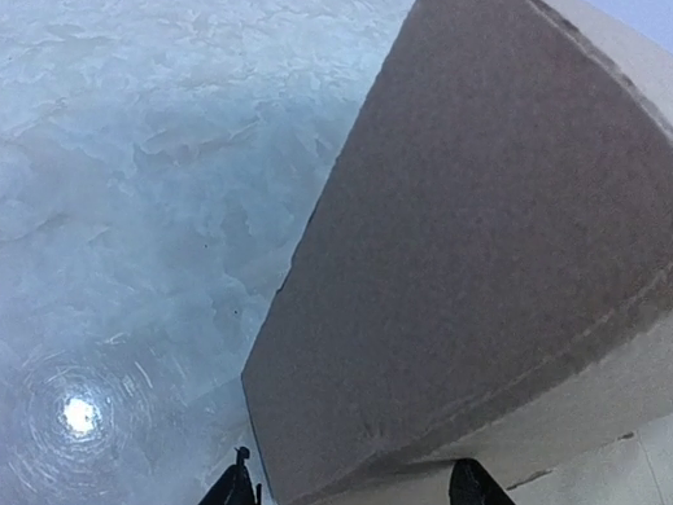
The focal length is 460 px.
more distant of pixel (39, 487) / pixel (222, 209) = pixel (222, 209)
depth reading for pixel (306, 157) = 269 mm
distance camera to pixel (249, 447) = 180 mm
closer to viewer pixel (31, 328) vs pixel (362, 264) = pixel (362, 264)
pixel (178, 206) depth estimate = 219 mm
